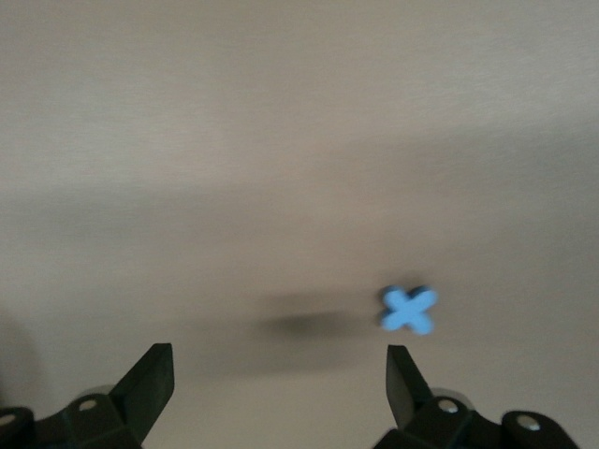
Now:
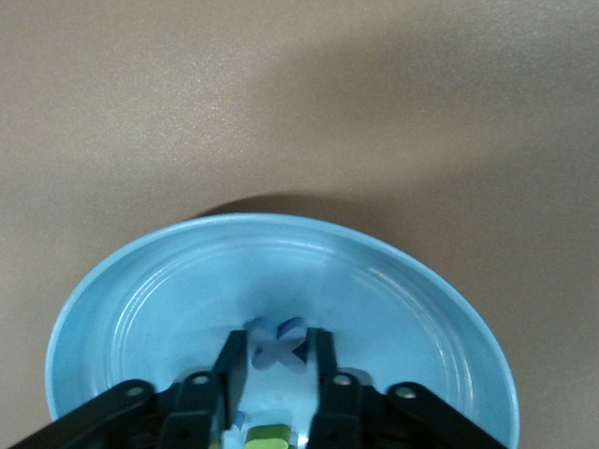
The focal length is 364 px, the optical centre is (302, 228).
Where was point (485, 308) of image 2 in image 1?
out of view
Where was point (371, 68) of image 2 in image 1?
out of view
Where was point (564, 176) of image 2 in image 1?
[9, 290]
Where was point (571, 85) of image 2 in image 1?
[1, 236]
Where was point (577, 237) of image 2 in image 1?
[26, 331]
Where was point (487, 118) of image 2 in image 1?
out of view
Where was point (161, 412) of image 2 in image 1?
on the gripper
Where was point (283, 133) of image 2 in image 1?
out of view
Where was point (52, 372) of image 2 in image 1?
out of view
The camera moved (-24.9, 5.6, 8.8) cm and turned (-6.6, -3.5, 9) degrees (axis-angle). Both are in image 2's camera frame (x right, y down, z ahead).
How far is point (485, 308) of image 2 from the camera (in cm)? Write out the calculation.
Same point in image 1: out of view, so can't triangulate
Depth ~ 15.5 cm
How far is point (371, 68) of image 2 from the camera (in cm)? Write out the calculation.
Same point in image 1: out of view, so can't triangulate
Depth ~ 12.9 cm
